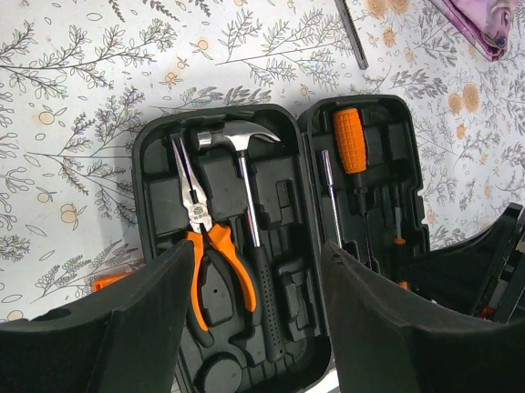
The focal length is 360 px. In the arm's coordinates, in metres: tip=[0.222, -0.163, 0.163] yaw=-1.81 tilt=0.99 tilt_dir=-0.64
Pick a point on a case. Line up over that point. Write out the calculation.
Case: pixel (287, 179)
Where the gripper would land: (170, 228)
Error right in the picture ~ 0.102 m
Error up in the picture ~ 0.039 m
Picture right, in the arm's axes = (cos(yaw), sin(yaw)) = (cos(-1.81), sin(-1.81)) = (-0.237, -0.972)
Picture up, in the arm's axes = (-sin(yaw), cos(yaw)) = (0.972, -0.237)
Move = error right * picture right + error up * picture up = 0.102 * (-0.237, -0.972) + 0.039 * (0.972, -0.237) = (0.014, -0.108) m
Goal = tip + move = (0.222, -0.163) + (0.014, -0.108) = (0.236, -0.271) m
Length of the move = sqrt(0.014**2 + (-0.108)**2) = 0.109 m
Lined up to begin with (within 0.02 m)? 0.109 >= 0.02, so no
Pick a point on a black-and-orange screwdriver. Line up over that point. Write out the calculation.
Black-and-orange screwdriver: pixel (348, 129)
Where the gripper would land: (170, 228)
Error right in the picture ~ 0.169 m
Error up in the picture ~ 0.089 m
Picture right, in the arm's axes = (cos(yaw), sin(yaw)) = (cos(-1.81), sin(-1.81)) = (-0.237, -0.972)
Picture up, in the arm's axes = (-sin(yaw), cos(yaw)) = (0.972, -0.237)
Move = error right * picture right + error up * picture up = 0.169 * (-0.237, -0.972) + 0.089 * (0.972, -0.237) = (0.046, -0.185) m
Goal = tip + move = (0.222, -0.163) + (0.046, -0.185) = (0.268, -0.348) m
Length of the move = sqrt(0.046**2 + (-0.185)**2) = 0.191 m
Lined up to begin with (within 0.02 m)? 0.191 >= 0.02, so no
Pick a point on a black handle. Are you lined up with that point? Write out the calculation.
Black handle: pixel (272, 327)
Where the gripper would land: (170, 228)
Error right in the picture ~ 0.090 m
Error up in the picture ~ -0.090 m
Picture right, in the arm's axes = (cos(yaw), sin(yaw)) = (cos(-1.81), sin(-1.81)) = (-0.237, -0.972)
Picture up, in the arm's axes = (-sin(yaw), cos(yaw)) = (0.972, -0.237)
Move = error right * picture right + error up * picture up = 0.090 * (-0.237, -0.972) + (-0.090) * (0.972, -0.237) = (-0.109, -0.066) m
Goal = tip + move = (0.222, -0.163) + (-0.109, -0.066) = (0.113, -0.229) m
Length of the move = sqrt((-0.109)**2 + (-0.066)**2) = 0.127 m
Lined up (within 0.02 m)? 0.127 >= 0.02, so no
